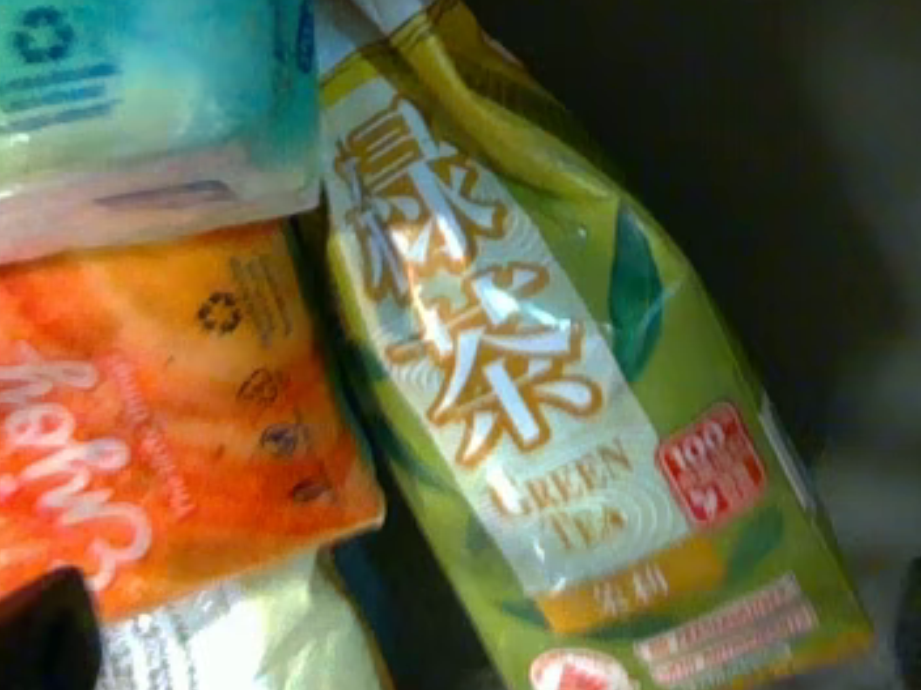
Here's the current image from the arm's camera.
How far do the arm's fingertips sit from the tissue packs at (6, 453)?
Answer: About 7.2 centimetres
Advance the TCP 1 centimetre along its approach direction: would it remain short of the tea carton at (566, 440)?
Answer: Yes
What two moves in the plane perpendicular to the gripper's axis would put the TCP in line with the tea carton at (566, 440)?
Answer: Right by 0.9 centimetres / up by 0.7 centimetres
